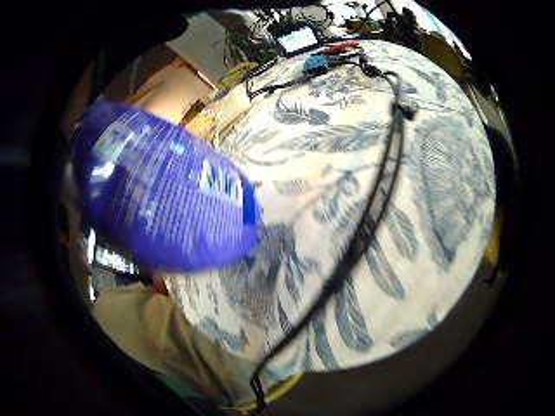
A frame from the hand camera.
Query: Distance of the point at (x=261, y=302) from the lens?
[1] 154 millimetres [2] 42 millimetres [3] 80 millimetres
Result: 3
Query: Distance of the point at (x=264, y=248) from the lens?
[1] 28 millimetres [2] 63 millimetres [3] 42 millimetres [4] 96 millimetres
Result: 4
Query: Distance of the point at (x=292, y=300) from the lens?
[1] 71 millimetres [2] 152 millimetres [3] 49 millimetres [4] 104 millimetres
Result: 1
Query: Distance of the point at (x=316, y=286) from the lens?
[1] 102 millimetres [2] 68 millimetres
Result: 2
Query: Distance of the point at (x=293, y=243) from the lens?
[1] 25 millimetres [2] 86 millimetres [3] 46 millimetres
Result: 2
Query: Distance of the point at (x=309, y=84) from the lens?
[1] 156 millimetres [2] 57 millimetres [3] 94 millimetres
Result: 1
